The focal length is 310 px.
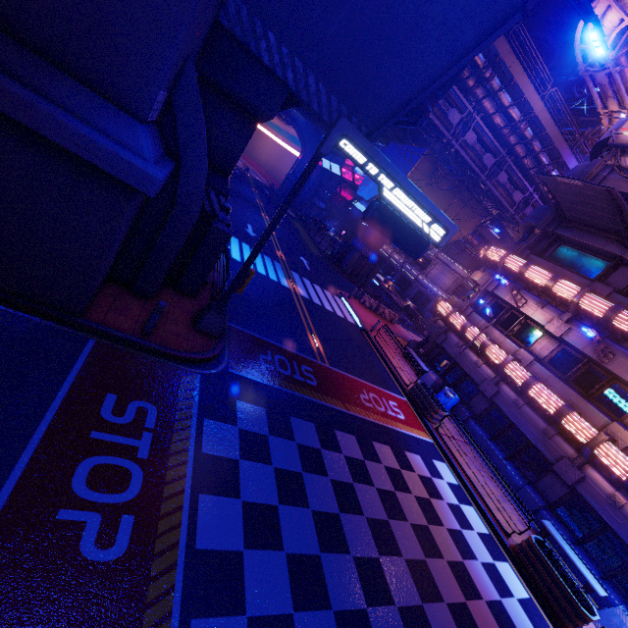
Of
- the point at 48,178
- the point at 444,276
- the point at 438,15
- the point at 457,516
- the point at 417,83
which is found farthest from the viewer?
the point at 444,276

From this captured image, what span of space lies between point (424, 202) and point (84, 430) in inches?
399

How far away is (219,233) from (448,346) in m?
16.9

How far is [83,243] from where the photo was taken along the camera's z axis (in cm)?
655

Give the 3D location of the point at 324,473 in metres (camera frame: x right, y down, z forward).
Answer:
(0.28, 4.34, 8.55)

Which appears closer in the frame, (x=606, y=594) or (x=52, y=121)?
(x=52, y=121)

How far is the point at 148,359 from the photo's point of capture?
7.90m

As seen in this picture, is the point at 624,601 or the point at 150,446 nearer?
the point at 150,446

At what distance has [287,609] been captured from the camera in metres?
5.41

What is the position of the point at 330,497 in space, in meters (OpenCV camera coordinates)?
(0.41, 4.67, 8.02)

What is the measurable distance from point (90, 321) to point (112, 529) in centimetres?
467

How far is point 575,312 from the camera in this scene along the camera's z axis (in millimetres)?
15789

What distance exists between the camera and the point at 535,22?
52.7m

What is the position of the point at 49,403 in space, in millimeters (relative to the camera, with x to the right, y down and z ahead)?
(-4764, 1617, 5656)

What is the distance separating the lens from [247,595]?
17.1 ft

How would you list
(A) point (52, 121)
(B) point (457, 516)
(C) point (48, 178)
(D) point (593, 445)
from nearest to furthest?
(A) point (52, 121)
(C) point (48, 178)
(B) point (457, 516)
(D) point (593, 445)

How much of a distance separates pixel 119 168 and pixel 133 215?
191 cm

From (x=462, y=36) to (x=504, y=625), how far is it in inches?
569

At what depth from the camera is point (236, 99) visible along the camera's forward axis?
908cm

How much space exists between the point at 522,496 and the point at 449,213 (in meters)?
24.9

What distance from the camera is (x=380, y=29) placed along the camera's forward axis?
7.21m

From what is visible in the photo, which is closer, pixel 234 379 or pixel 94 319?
pixel 94 319

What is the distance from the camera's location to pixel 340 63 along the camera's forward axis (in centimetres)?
803
